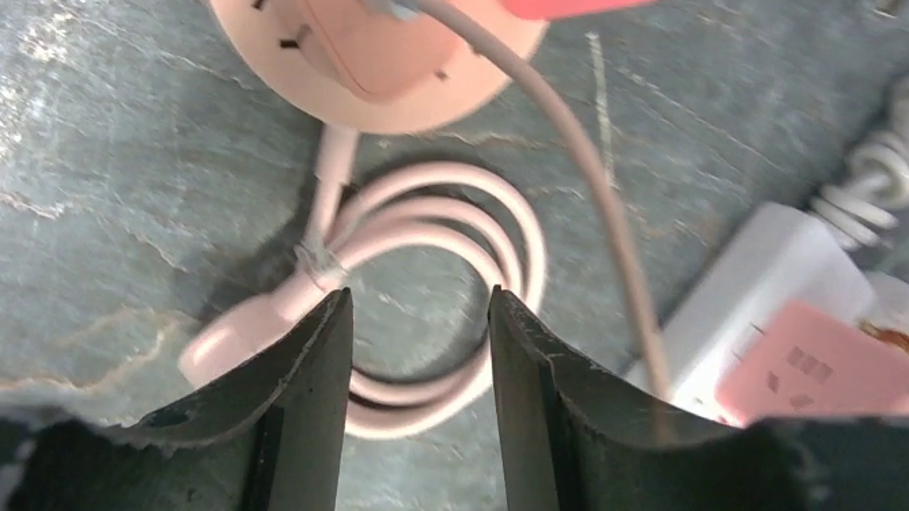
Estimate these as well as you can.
Splitting the image down the middle and listing items per half, on which half's list, right or left, does the red-pink socket block at (817, 368) appear? Answer: right
From the camera's view, the round peach socket hub at (325, 46) is not on which side of the red-pink socket block at (817, 368): right or left? Answer: right
With scissors working up from the picture's bottom, which of the round peach socket hub at (325, 46) or the white power strip at (786, 262) do they reach first? Answer: the white power strip
Suppose something hits the white power strip at (786, 262) on the side opposite the round peach socket hub at (325, 46). Does the white power strip at (786, 262) move left or right in the image? Answer: left
Does reaching the round peach socket hub at (325, 46) with the camera take a longer move than reaching the red-pink socket block at (817, 368)? Answer: no
